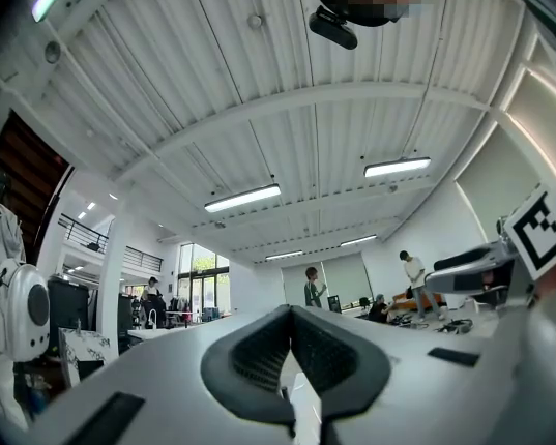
- How much distance separates the camera from the point at (274, 236)? A rough figure will do. Tell me briefly.
- In camera coordinates, the point at (274, 236) has a depth of 4.5 metres.
- For this image, is the camera closer to the point at (314, 220) or not, when compared with the point at (410, 146)? (Y/N)
- N.
- Based on this photo, what's the distance between the point at (314, 220) and the point at (402, 288)? A rough figure will do. Tell me briefly.
- As the crow flies, the point at (314, 220) to the point at (402, 288) is 4.0 metres.
- Distance of the point at (389, 280) from the lens? A rough figure will do. Tell me briefly.
- The point at (389, 280) sits 4.3 metres from the camera.
